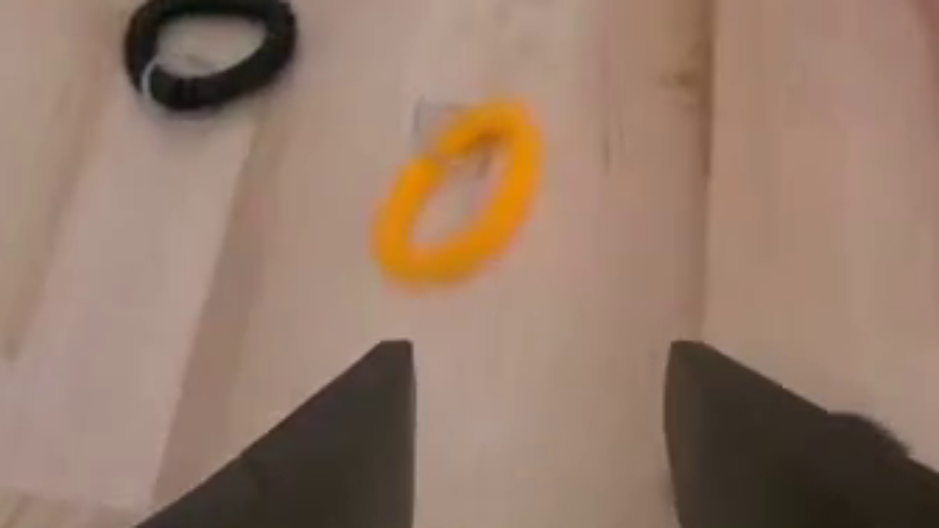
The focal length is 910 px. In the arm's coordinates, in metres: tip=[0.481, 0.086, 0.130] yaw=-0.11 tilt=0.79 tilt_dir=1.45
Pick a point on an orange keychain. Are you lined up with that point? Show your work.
Orange keychain: pixel (498, 124)
Going straight down, the gripper lands at: (492, 522)
Offset right in the picture: about 0.002 m
Offset up in the picture: about 0.116 m
Picture right, in the arm's axes = (cos(yaw), sin(yaw)) = (cos(-0.11), sin(-0.11)) = (0.994, -0.110)
Picture up, in the arm's axes = (-sin(yaw), cos(yaw)) = (0.110, 0.994)
Move = offset right * picture right + offset up * picture up = 0.002 * (0.994, -0.110) + 0.116 * (0.110, 0.994) = (0.015, 0.115) m
New position = tip + move = (0.481, 0.086) + (0.015, 0.115) = (0.496, 0.201) m
Length of the move = sqrt(0.015^2 + 0.115^2) = 0.116 m
Lined up (within 0.02 m)? 0.116 >= 0.02, so no
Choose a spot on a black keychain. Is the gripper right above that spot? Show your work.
Black keychain: pixel (194, 93)
Going straight down, the gripper lands at: (492, 522)
Offset right in the picture: about -0.090 m
Offset up in the picture: about 0.122 m
Picture right, in the arm's axes = (cos(yaw), sin(yaw)) = (cos(-0.11), sin(-0.11)) = (0.994, -0.110)
Picture up, in the arm's axes = (-sin(yaw), cos(yaw)) = (0.110, 0.994)
Move = offset right * picture right + offset up * picture up = -0.090 * (0.994, -0.110) + 0.122 * (0.110, 0.994) = (-0.076, 0.131) m
New position = tip + move = (0.481, 0.086) + (-0.076, 0.131) = (0.405, 0.217) m
Length of the move = sqrt((-0.076)^2 + 0.131^2) = 0.151 m
Lined up (within 0.02 m)? 0.151 >= 0.02, so no
